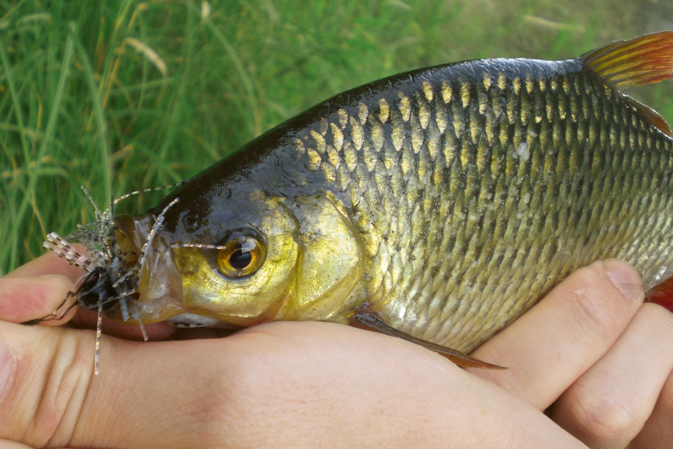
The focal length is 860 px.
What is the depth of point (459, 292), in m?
0.242
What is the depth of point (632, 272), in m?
0.268
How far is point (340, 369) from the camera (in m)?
0.198
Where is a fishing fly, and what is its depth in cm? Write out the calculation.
Pixel: (103, 267)
Opposite edges: (94, 373), (126, 193)
Apparent span = sqrt((126 - 94)^2 + (373 - 193)^2) = 183 px
True span: about 4.3 cm
Distance from the camera = focal length * true span / apparent span = 860 * 4.3 / 183 = 20.2 cm
